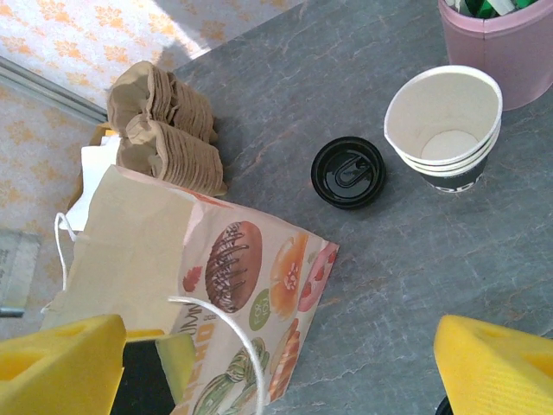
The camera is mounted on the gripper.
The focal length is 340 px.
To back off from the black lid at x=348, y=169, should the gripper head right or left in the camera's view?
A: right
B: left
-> B
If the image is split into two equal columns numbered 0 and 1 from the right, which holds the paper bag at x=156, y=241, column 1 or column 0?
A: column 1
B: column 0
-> A
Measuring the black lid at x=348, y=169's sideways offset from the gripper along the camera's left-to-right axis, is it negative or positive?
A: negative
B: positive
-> B
